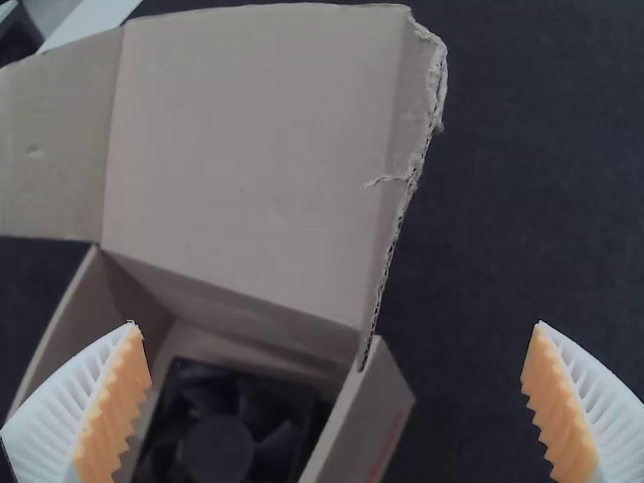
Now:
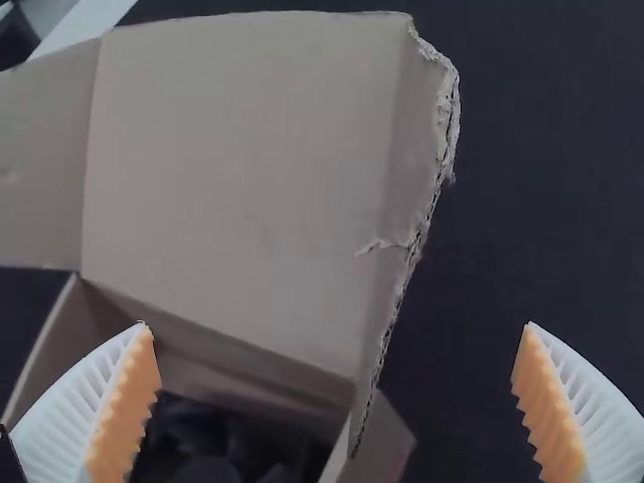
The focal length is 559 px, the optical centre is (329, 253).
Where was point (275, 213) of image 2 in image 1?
[288, 180]
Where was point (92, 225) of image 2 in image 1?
[114, 198]
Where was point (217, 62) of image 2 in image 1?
[236, 48]
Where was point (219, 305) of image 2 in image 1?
[235, 266]
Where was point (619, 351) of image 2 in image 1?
[605, 318]
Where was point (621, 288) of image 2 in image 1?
[607, 260]
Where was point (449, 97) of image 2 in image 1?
[439, 65]
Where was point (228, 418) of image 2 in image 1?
[239, 380]
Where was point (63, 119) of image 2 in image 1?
[89, 99]
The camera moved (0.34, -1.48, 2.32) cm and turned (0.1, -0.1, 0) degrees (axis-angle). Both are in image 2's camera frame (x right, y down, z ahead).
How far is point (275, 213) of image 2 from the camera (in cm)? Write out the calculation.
Match in image 1: (288, 180)
Lens distortion: small
Corrected for the turn = (288, 180) rotated by (-0.1, 0.1, 0) degrees = (289, 181)
Parallax in y = 181 - 213 = -32 px
Pixels from centre = 181 - 253 = -72 px
Depth = (focal length × move down - pixels from centre × move ahead) / parallax = (559 × (-1.48) - (-72) × 2.32) / (-32) = (-827.32 - (-167.04)) / (-32) = -660.28 / (-32) = 20.6 cm
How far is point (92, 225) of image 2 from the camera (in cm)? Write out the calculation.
Match in image 1: (114, 198)
Lens distortion: too large to triangulate
Depth ≈ 25.2 cm
